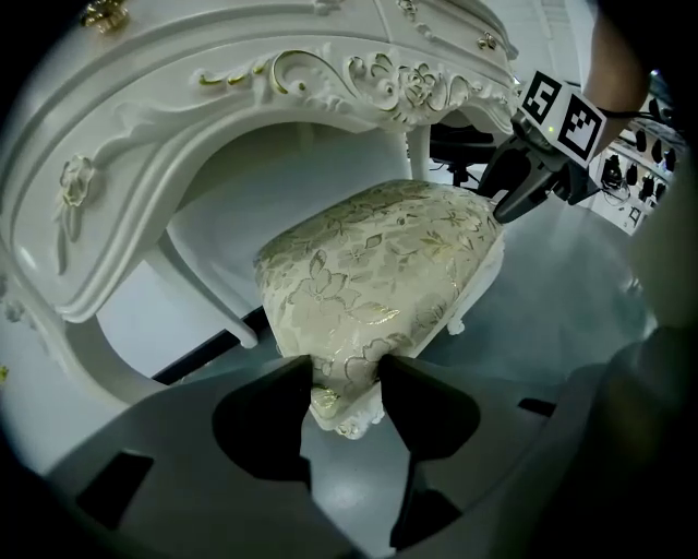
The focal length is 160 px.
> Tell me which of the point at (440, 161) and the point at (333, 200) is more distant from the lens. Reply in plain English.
It would be the point at (440, 161).
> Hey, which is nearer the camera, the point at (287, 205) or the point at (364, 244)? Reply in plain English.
The point at (364, 244) is the nearer one.
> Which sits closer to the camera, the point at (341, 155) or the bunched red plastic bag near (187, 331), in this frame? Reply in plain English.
I don't see a bunched red plastic bag.
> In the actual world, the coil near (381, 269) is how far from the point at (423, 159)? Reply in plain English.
There isn't a coil in this view.
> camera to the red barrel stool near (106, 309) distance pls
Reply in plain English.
I can't spot any red barrel stool.
